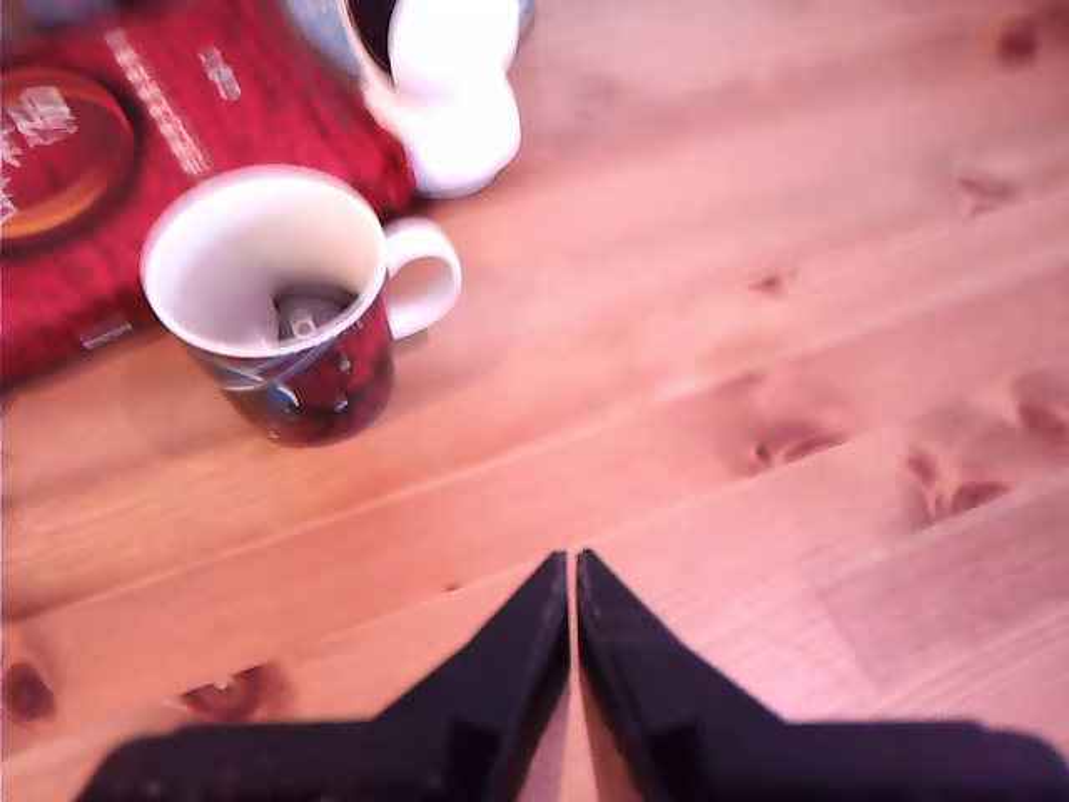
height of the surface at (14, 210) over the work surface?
About 4.6 cm.
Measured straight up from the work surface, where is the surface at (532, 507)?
About 0.0 cm.
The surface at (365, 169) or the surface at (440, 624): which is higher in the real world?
The surface at (365, 169).
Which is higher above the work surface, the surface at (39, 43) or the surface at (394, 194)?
The surface at (39, 43).
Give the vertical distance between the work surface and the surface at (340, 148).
About 4.5 cm.
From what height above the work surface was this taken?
About 28.3 cm.
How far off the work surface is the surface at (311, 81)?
About 4.7 cm.
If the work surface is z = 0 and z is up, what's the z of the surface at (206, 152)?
About 4.8 cm.
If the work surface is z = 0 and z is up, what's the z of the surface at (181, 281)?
About 5.9 cm.
